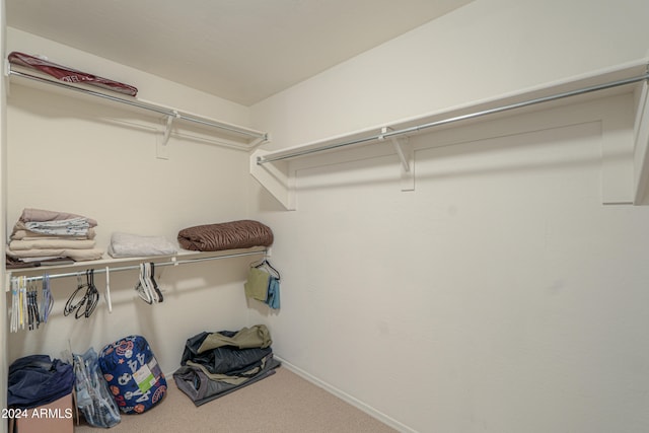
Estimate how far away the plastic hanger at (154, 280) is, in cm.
199.5
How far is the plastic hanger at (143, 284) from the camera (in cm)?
196.0
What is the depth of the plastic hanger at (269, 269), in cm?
262.3
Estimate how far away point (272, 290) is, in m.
2.518
